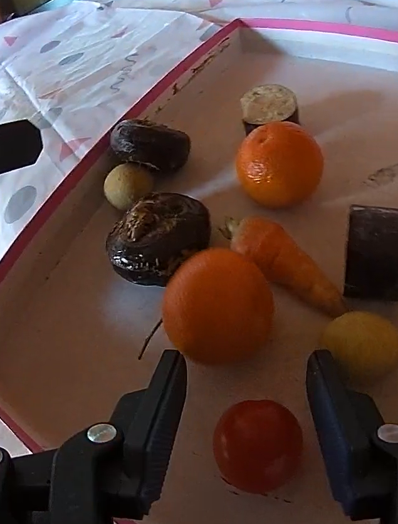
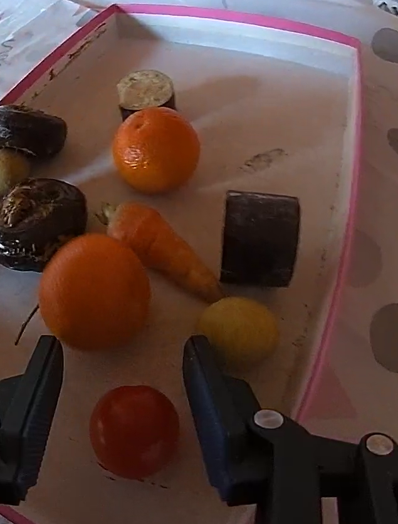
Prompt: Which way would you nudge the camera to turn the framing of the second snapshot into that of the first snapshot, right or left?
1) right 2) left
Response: 2

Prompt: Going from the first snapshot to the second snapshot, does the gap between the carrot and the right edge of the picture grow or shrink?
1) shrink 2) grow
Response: 2

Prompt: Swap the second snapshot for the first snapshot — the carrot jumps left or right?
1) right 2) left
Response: 1

